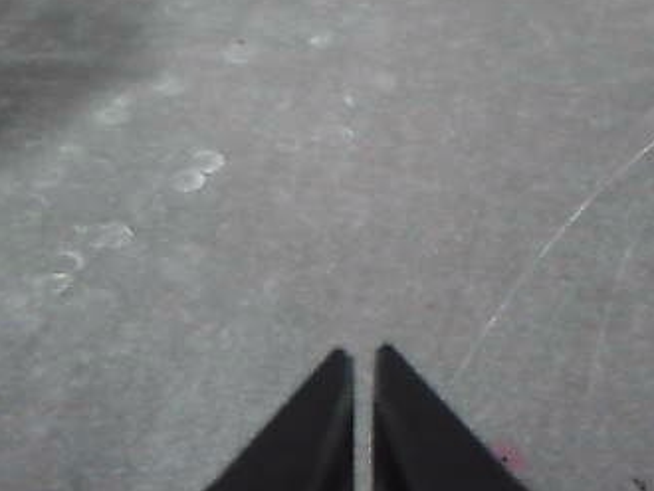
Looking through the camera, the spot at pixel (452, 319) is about 30 cm away.
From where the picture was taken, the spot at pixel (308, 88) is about 43 cm away.
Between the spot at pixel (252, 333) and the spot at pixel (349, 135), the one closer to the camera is the spot at pixel (252, 333).
